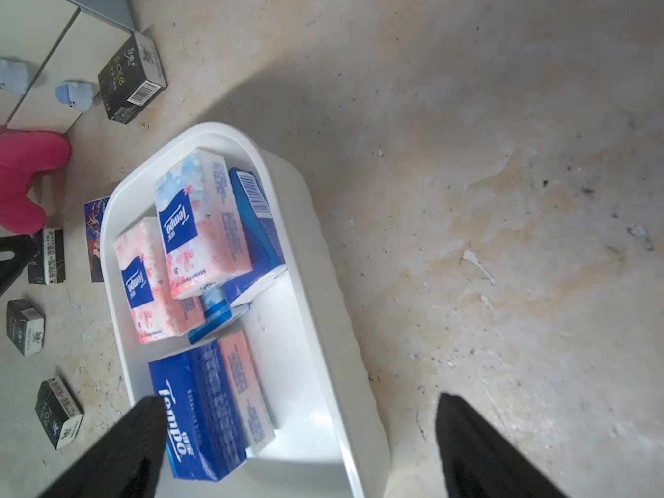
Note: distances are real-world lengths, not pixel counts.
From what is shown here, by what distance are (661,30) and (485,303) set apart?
0.427 feet

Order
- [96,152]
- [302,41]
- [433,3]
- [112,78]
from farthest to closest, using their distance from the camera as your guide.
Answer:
[96,152]
[112,78]
[302,41]
[433,3]

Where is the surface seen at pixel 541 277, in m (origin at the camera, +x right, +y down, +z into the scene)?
(0.100, 0.012, 0.178)

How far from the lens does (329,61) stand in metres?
0.210

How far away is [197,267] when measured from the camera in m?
0.182

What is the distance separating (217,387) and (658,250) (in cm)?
23.3

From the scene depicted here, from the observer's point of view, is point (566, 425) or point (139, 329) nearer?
point (566, 425)

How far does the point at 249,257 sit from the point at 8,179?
30.4 centimetres

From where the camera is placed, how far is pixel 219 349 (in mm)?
218

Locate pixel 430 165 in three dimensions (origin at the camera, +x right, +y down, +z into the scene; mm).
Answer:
(54, -44, 193)

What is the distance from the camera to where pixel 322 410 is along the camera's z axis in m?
0.232

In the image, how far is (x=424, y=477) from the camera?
0.689 feet

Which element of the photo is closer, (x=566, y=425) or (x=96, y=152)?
(x=566, y=425)

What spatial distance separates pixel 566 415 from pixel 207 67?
309 mm

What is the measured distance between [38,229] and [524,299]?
1.531 feet

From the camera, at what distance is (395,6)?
19.2 centimetres

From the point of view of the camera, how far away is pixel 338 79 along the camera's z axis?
209 mm

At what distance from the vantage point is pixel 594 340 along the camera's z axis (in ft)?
0.565

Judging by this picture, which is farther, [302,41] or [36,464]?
[36,464]

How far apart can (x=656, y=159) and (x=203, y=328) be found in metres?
0.258

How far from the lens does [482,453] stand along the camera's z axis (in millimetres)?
81

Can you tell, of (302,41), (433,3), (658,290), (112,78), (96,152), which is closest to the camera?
(658,290)

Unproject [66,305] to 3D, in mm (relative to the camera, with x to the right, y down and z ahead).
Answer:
(-332, 66, 374)
